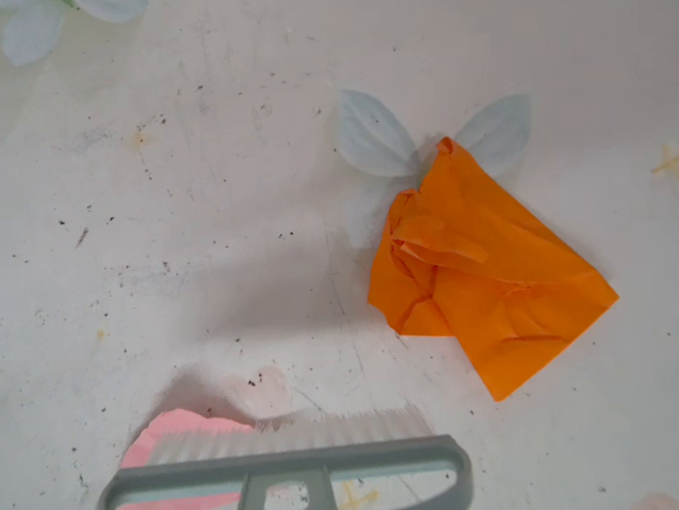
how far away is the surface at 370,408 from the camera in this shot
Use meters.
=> About 0.24 meters.
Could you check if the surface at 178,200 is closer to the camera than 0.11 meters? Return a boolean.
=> False
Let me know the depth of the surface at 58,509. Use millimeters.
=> It's about 228 millimeters away.
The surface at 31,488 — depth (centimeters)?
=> I'd say 23 centimeters.
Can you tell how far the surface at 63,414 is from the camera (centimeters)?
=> 24 centimeters from the camera.
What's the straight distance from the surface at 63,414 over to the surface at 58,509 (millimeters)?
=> I get 42 millimeters.
